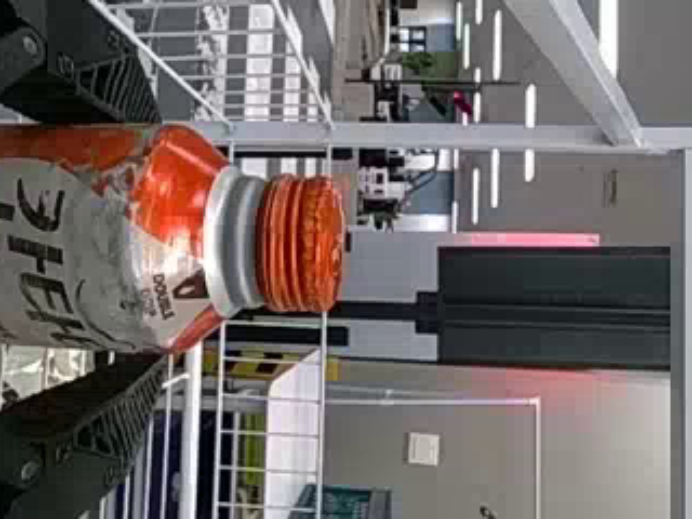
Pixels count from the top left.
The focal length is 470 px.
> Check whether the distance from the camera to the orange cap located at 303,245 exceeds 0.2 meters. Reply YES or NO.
NO
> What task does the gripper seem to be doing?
holding a bottle
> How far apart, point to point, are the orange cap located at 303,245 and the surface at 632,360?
About 1.37 meters, straight-line.
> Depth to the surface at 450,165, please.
Looks like 7.64 meters.
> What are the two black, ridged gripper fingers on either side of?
the orange and white bottle
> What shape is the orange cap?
a short, ridged cylinder
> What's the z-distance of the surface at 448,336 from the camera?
Depth: 1.29 meters.
